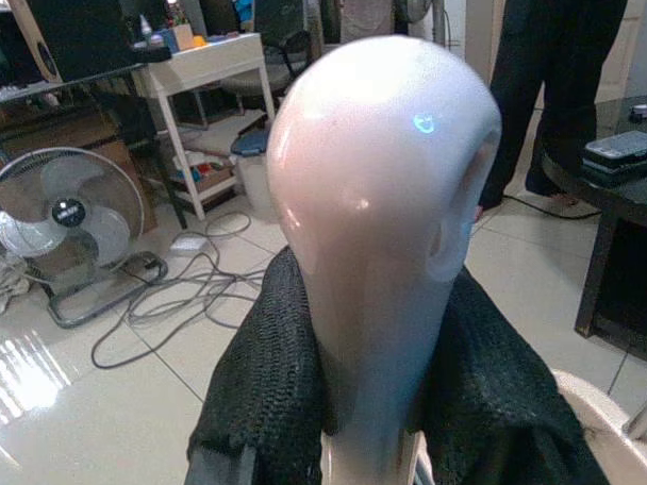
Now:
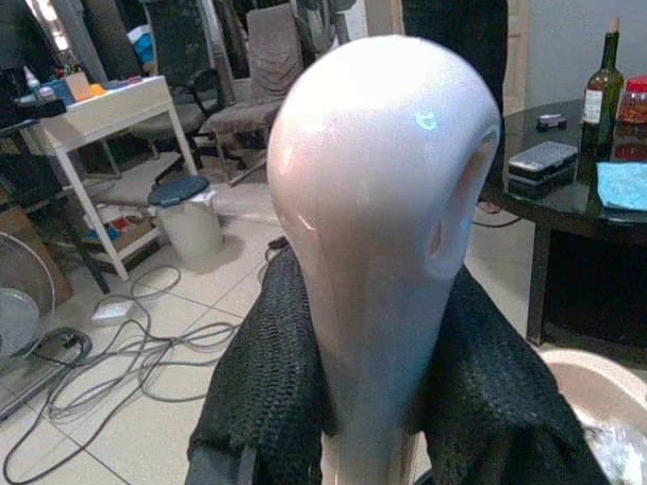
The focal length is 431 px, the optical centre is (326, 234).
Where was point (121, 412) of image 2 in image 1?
[187, 328]
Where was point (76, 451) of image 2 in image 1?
[147, 352]
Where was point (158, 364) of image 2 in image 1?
[221, 294]
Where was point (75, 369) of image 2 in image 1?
[152, 287]
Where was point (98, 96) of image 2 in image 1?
[199, 47]
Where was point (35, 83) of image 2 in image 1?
[148, 31]
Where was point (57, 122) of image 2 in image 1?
[162, 68]
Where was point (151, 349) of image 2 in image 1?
[217, 281]
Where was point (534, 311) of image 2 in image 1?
[588, 301]
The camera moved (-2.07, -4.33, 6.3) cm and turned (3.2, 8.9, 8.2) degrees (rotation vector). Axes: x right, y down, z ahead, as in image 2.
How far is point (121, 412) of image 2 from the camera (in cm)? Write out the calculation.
Match in image 1: (187, 328)
Lens distortion: small
Corrected for the turn = (187, 328) rotated by (-3.2, -8.9, -8.2) degrees = (124, 386)
Shift in y = 386 − 412 = -26 px
Pixels from centre = 386 − 234 = 152 px
Depth = (focal length × move down − pixels from centre × move ahead) ÷ shift = (431 × (-4.33) − 152 × 6.3) ÷ (-26) = (-1866.23 − 957.6) ÷ (-26) = -2823.83 ÷ (-26) = 108.6 cm
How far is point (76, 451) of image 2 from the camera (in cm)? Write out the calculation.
Match in image 1: (147, 352)
Lens distortion: small
Corrected for the turn = (147, 352) rotated by (-3.2, -8.9, -8.2) degrees = (81, 421)
Shift in y = 421 − 451 = -30 px
Pixels from centre = 421 − 234 = 187 px
Depth = (focal length × move down − pixels from centre × move ahead) ÷ shift = (431 × (-4.33) − 187 × 6.3) ÷ (-30) = (-1866.23 − 1178.1) ÷ (-30) = -3044.33 ÷ (-30) = 101.5 cm
